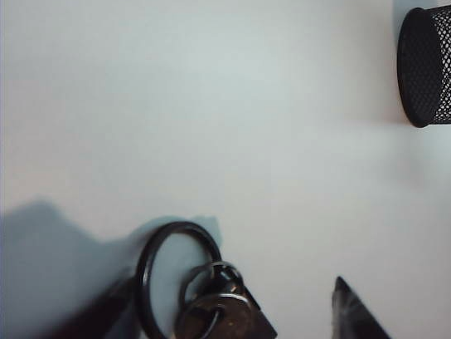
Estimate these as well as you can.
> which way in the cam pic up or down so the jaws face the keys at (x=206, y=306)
Down.
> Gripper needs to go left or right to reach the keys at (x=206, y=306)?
Left.
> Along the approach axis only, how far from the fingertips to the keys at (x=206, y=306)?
1.2cm.
